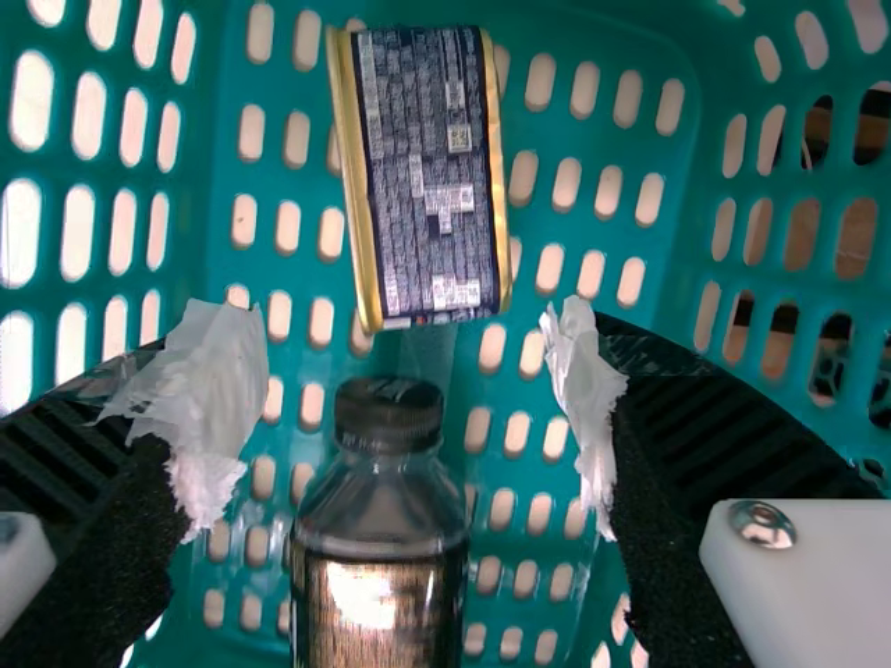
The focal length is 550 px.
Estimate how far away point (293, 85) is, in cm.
20.6
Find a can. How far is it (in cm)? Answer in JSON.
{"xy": [429, 167], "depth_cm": 16.7}
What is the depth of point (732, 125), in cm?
19.9
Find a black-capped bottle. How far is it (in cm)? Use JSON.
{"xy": [379, 543], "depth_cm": 17.6}
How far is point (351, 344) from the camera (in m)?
0.230
